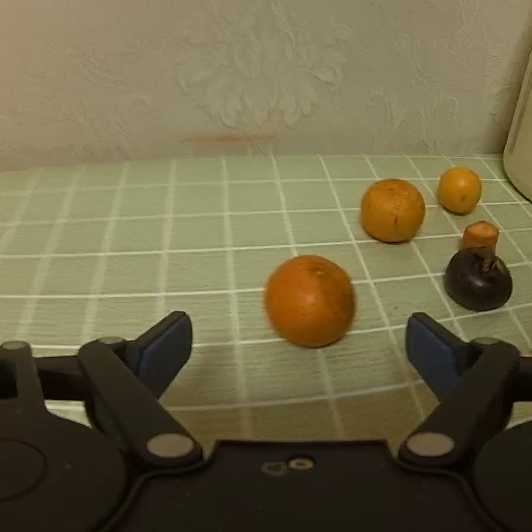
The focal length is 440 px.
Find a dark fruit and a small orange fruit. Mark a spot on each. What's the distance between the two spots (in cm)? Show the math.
Dark fruit: pixel (478, 282), depth ≈ 21.6 cm
Small orange fruit: pixel (311, 295), depth ≈ 18.2 cm
Gap across the image ≈ 8.8 cm
Depth gap = 21.6 − 18.2 = 3.4 cm
Distance = √(gap across the image² + depth gap²) = √(8.8² + 3.4²) = 9.4 cm
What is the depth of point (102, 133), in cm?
32.2
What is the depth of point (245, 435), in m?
0.159
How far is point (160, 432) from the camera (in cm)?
6.3
